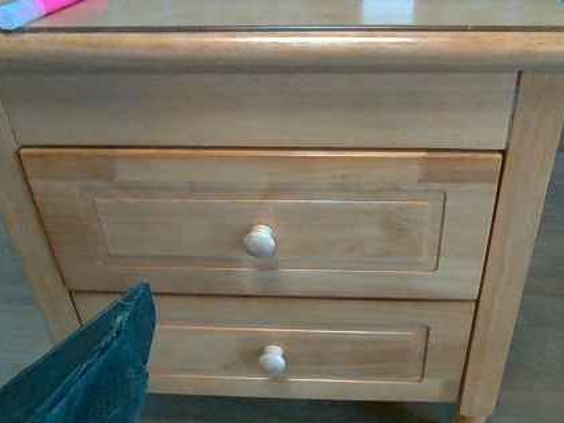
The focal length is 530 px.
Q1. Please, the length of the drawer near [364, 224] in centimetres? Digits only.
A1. 36.6

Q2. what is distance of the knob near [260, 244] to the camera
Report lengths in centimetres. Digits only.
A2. 42.3

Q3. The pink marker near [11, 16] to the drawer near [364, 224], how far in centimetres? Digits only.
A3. 29.8

